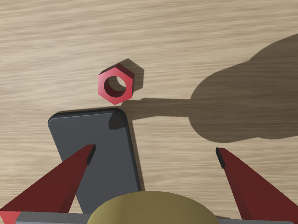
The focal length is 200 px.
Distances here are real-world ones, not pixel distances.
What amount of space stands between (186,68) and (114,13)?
65mm

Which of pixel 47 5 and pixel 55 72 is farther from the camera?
pixel 55 72

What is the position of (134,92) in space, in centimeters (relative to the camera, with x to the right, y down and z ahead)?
(-1.2, -1.6, 16.5)

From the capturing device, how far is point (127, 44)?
0.487 feet

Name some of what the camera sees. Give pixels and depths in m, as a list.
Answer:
- nut [111, 92]: 0.158 m
- phone [107, 158]: 0.187 m

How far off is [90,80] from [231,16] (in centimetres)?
11.3

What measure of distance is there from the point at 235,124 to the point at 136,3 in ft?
0.404

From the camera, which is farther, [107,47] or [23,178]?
[23,178]

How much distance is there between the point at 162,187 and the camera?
0.689 ft

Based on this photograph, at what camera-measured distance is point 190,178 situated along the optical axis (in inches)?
7.95

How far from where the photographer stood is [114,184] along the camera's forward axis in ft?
0.661

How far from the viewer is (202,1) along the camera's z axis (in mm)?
133

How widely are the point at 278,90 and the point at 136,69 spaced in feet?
0.364

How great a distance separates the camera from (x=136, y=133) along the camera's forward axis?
0.182 m

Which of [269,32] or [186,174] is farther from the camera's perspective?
[186,174]

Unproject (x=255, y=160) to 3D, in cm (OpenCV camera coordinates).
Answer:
(9.9, 4.5, 18.7)

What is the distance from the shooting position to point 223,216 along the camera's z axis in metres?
0.224

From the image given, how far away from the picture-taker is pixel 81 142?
18.0 centimetres
